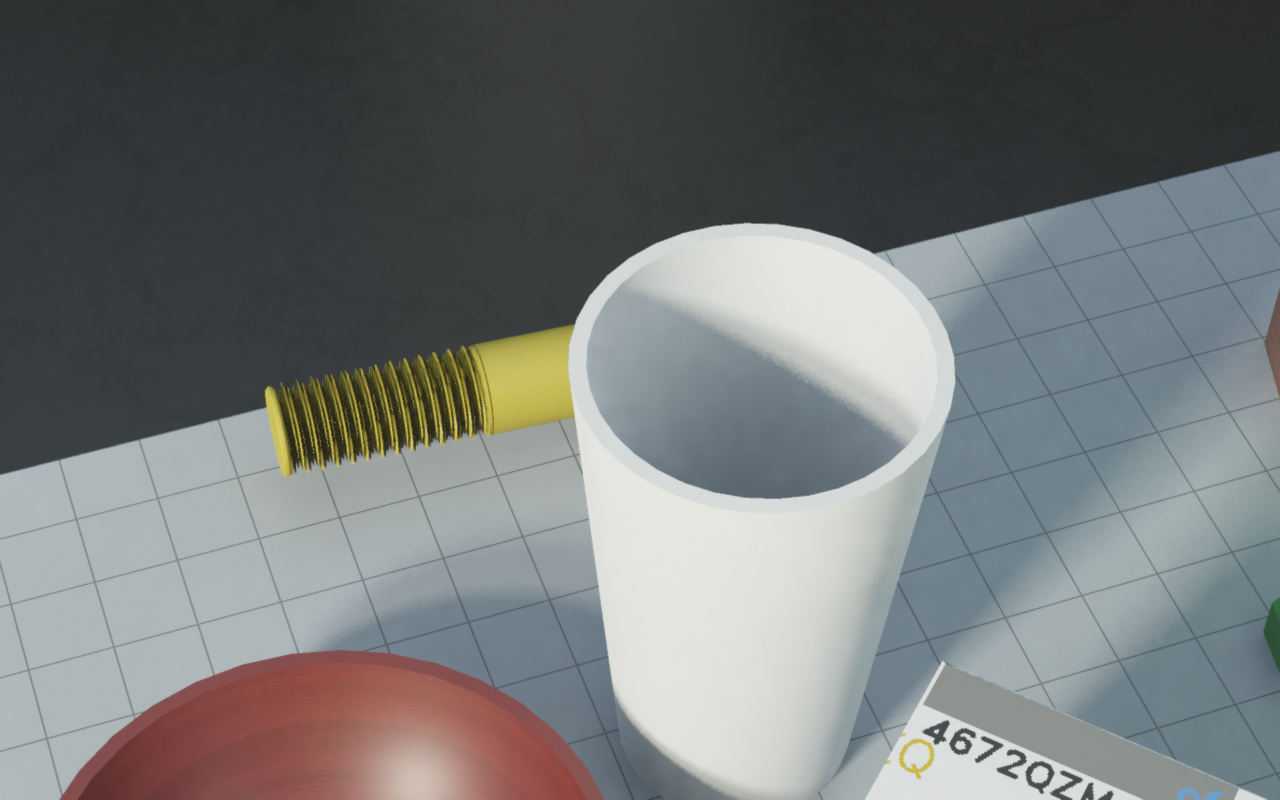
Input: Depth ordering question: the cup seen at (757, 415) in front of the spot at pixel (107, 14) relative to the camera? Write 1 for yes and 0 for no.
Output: 1
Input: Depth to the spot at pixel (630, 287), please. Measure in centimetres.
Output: 49.6
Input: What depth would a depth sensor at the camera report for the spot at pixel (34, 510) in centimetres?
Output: 59.4
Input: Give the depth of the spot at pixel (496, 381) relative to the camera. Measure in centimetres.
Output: 58.9
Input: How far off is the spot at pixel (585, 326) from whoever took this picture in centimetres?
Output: 48.6
